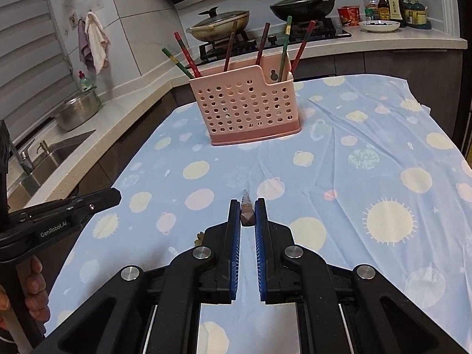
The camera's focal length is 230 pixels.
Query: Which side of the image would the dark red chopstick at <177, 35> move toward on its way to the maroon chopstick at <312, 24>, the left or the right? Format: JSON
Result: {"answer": "right"}
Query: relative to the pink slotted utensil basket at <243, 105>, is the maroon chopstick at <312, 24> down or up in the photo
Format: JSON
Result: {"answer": "up"}
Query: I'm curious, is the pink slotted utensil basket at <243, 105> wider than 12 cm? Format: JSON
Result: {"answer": true}
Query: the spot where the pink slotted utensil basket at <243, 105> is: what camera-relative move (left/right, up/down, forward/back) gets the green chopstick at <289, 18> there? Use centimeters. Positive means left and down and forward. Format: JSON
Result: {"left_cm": 8.5, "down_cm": 16.4, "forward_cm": 3.3}
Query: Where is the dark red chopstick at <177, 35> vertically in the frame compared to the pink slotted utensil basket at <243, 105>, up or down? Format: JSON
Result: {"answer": "up"}
